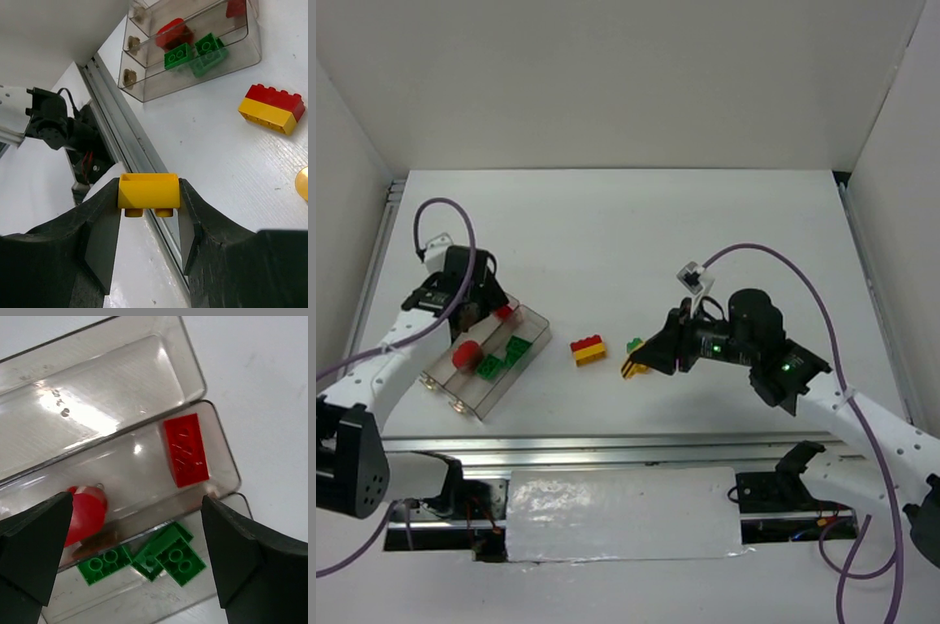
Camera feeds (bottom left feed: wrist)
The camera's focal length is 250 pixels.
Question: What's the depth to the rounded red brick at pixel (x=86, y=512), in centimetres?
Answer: Around 21 cm.

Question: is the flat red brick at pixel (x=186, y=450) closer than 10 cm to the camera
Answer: no

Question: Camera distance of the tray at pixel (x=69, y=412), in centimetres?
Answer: The depth is 24 cm.

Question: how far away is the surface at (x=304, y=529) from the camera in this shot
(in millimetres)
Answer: Approximately 285 mm.

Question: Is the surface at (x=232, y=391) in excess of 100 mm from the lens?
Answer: yes

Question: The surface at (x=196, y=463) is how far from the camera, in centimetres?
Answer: About 24 cm.

